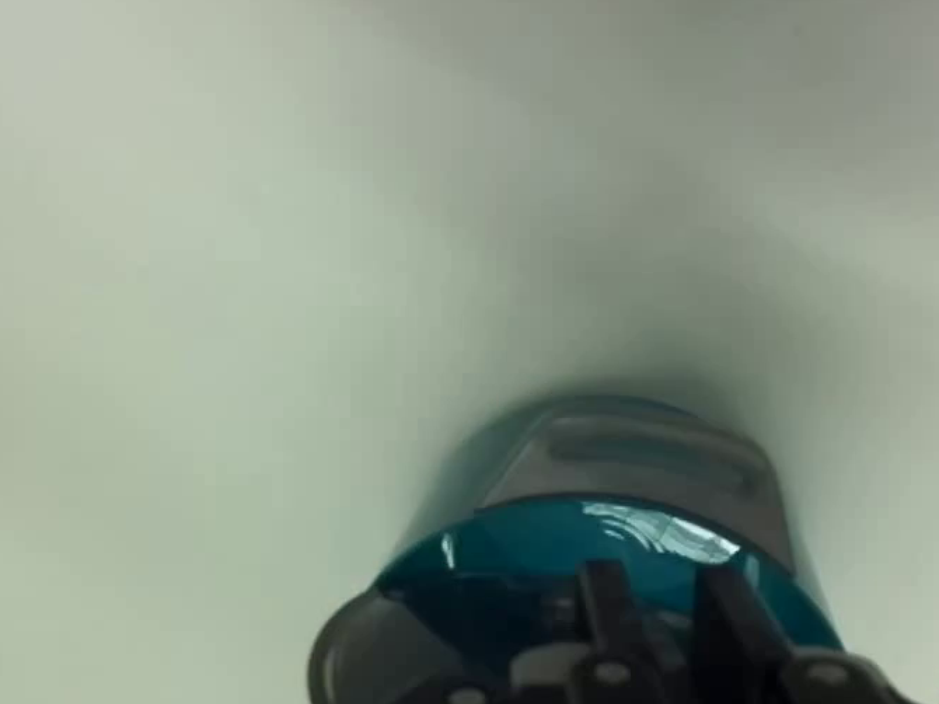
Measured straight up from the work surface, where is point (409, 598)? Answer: 4.0 in.
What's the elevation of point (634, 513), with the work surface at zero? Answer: 3.6 in.
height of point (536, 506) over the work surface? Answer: 3.7 in.
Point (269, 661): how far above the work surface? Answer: 0.0 in.
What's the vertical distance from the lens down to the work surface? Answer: 10.7 in.
